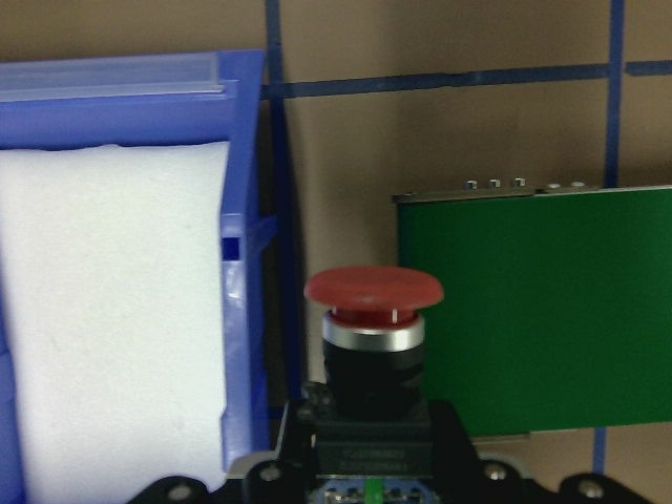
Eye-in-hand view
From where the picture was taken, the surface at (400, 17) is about 33.2 centimeters away.
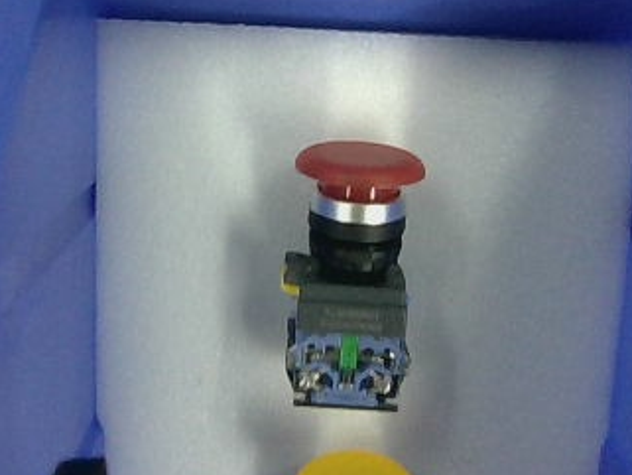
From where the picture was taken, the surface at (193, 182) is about 29.4 centimeters away.
